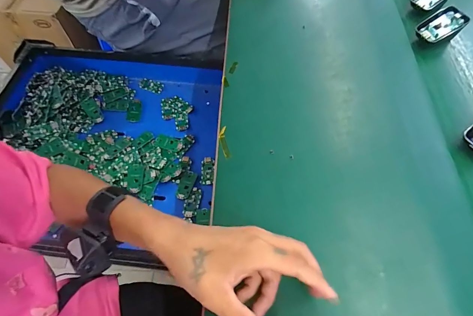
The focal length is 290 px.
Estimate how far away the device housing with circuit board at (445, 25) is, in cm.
45.4
